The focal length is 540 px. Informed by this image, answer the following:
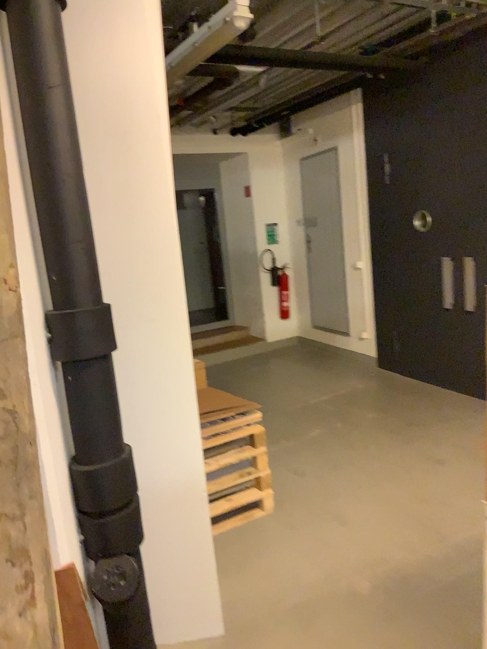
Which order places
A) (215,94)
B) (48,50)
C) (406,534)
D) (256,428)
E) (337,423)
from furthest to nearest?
(215,94) → (337,423) → (256,428) → (406,534) → (48,50)

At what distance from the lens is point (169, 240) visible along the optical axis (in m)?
1.93

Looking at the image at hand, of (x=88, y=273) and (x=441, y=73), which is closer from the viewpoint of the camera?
(x=88, y=273)

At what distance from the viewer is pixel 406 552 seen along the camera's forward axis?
8.46 feet

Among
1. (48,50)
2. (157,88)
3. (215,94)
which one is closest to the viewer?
(48,50)

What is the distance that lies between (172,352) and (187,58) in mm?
2142

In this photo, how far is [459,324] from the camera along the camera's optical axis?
15.1ft

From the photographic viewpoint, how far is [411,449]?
372 centimetres

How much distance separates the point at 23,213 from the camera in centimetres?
141

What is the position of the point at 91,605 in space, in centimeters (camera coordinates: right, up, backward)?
(-50, -95, -177)

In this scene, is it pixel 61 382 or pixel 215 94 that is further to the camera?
pixel 215 94

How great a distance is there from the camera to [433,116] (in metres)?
4.57

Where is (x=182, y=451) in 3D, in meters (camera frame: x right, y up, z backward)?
(-0.23, -0.51, -2.04)

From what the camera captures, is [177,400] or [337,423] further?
[337,423]

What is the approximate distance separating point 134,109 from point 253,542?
2152 millimetres

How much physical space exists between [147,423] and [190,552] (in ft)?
1.90

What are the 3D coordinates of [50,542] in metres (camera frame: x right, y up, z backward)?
(-0.52, -0.61, -1.46)

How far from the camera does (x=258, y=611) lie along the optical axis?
90.1 inches

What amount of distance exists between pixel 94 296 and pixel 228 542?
1756mm

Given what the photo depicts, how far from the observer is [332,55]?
3.98 metres

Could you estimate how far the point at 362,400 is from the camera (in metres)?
4.80

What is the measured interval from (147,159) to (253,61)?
2350 millimetres

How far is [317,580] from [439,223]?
3.30 metres
